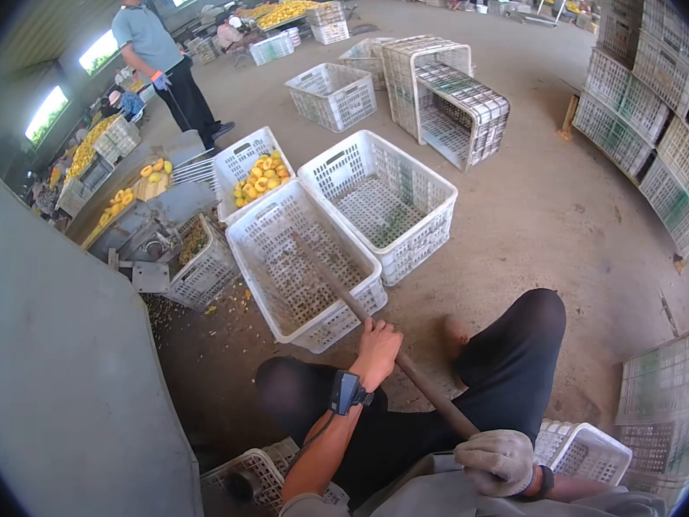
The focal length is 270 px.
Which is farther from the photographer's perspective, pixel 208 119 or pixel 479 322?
pixel 208 119

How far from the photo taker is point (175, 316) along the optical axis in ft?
3.758

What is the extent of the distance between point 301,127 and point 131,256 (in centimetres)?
148.4

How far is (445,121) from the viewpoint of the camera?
1.296m

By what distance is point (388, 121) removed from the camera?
1436 millimetres

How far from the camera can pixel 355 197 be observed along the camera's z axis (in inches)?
47.29

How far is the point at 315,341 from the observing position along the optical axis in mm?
827

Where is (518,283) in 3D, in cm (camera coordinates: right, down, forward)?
(65.8, 9.4, 86.3)

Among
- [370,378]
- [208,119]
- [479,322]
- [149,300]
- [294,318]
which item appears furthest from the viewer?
[208,119]

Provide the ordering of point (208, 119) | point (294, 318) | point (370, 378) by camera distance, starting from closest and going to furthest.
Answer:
point (370, 378), point (294, 318), point (208, 119)

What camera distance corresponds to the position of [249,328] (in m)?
1.030

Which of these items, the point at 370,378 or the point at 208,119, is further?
the point at 208,119

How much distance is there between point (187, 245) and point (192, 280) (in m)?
0.443

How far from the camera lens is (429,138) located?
1265 mm

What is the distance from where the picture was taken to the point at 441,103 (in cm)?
132.6

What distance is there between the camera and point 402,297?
0.966 metres

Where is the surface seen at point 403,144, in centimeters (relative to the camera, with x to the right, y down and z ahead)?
(32.6, -63.3, 138.0)

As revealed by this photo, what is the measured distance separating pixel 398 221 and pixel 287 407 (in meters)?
0.862

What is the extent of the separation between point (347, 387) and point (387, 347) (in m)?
0.112

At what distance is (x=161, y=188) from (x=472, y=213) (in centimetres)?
131.0

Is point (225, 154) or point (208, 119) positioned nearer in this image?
point (225, 154)

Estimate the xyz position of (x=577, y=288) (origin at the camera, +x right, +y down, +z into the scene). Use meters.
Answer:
(0.934, 0.121, 0.776)

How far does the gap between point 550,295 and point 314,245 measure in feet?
3.020
